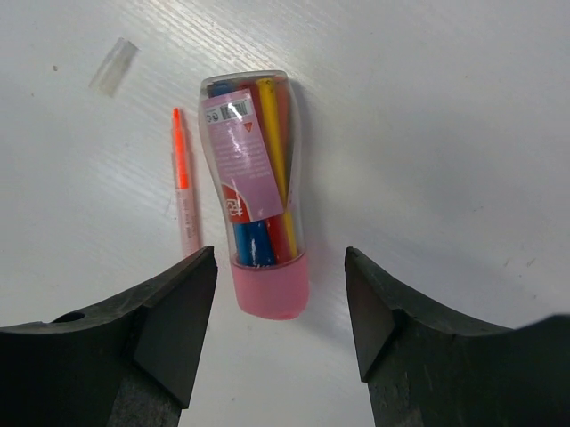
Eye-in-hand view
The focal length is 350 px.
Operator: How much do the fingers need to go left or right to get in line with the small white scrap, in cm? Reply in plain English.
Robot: Estimate: 9.5 cm left.
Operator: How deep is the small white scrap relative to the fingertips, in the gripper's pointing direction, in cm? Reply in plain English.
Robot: 10.6 cm.
